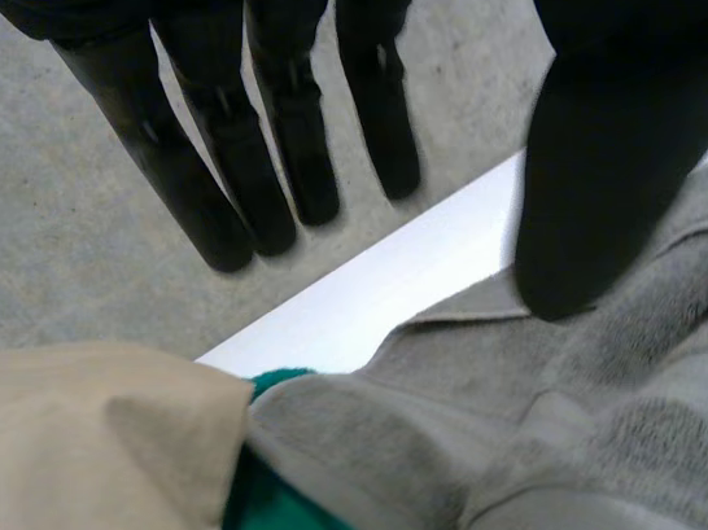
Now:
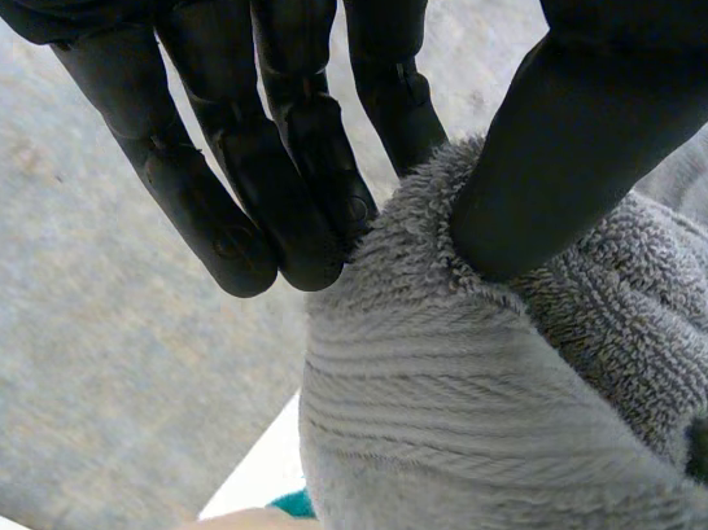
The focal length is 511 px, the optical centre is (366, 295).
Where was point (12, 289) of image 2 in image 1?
out of view
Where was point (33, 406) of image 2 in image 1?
out of view
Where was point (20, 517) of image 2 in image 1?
out of view
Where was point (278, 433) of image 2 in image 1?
[223, 350]
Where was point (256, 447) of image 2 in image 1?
[197, 359]
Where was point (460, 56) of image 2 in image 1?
[521, 35]
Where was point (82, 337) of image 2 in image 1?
[54, 182]
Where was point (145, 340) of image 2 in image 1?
[118, 207]
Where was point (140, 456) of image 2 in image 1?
[76, 327]
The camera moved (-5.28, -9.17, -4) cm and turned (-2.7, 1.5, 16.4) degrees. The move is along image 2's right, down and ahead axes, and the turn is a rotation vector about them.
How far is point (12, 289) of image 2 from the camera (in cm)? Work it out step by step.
Match in image 1: out of view, so can't triangulate
Depth by eye ≈ 52.7 cm
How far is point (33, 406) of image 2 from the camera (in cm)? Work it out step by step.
Match in image 1: out of view, so can't triangulate
Depth by eye ≈ 55.2 cm
